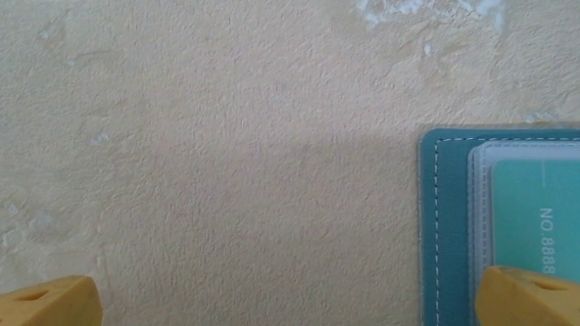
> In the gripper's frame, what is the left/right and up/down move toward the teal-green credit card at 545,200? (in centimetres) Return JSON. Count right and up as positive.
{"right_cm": 6.5, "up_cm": 1.9}
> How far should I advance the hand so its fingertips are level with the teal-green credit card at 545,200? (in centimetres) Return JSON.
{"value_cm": 1.0}
